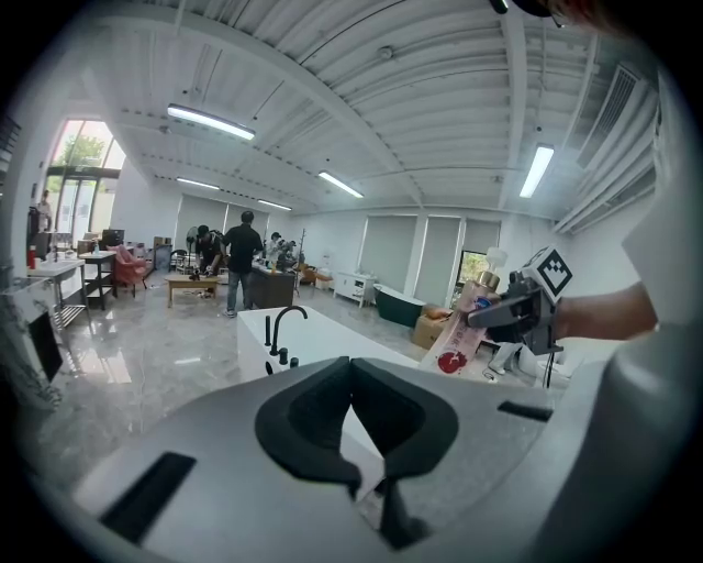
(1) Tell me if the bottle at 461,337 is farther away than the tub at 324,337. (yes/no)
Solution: no
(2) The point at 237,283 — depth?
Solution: roughly 7.6 ft
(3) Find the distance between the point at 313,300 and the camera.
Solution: roughly 14.3 ft
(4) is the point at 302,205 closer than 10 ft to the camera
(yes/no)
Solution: no
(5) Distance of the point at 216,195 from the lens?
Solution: roughly 14.4 ft
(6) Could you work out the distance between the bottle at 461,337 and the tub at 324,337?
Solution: roughly 5.0 ft
